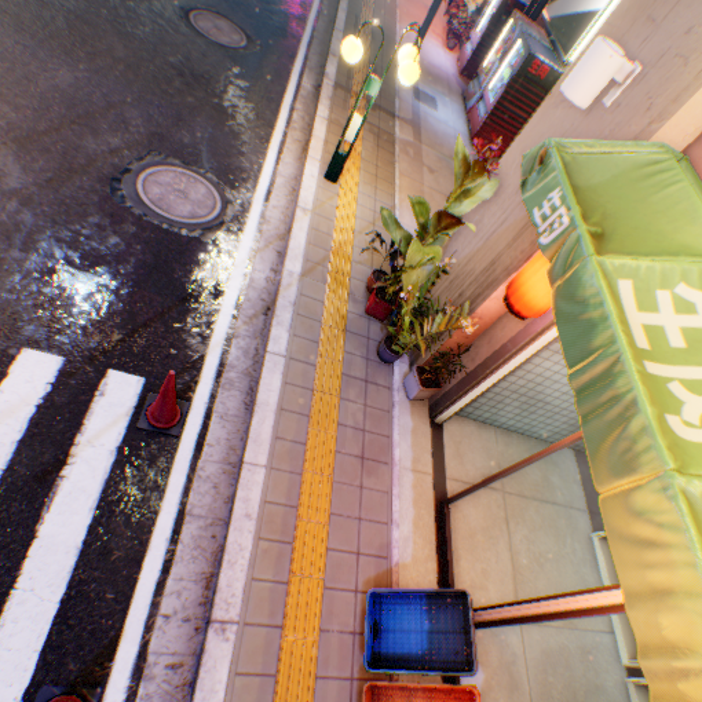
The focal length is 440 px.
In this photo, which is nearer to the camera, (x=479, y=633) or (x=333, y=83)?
(x=479, y=633)

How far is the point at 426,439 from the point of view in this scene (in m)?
5.38

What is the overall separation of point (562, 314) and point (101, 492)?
155 inches

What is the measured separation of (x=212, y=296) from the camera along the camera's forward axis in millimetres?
5536

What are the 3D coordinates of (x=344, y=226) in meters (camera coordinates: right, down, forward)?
(-0.08, -1.91, 7.06)

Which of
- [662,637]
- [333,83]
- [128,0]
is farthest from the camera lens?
[333,83]

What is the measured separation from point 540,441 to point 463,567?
2.47 m

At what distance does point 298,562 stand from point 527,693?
273 centimetres

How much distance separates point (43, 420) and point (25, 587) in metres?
1.38

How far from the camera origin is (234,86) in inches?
327

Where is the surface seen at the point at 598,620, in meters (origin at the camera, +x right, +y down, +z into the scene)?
(2.98, 3.25, 4.93)

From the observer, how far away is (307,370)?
17.2 feet

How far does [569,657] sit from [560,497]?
6.32 ft

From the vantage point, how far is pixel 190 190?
21.0 feet

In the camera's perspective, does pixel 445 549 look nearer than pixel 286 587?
No

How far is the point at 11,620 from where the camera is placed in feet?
10.4

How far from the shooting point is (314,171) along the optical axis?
297 inches

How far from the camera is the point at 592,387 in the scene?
214 centimetres

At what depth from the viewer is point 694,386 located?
6.74ft

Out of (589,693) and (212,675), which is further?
(589,693)

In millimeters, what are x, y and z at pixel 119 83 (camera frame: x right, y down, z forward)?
(-3401, -3909, 7015)

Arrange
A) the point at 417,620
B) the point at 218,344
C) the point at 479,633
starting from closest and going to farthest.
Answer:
the point at 417,620 < the point at 479,633 < the point at 218,344

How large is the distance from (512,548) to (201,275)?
5.04 m
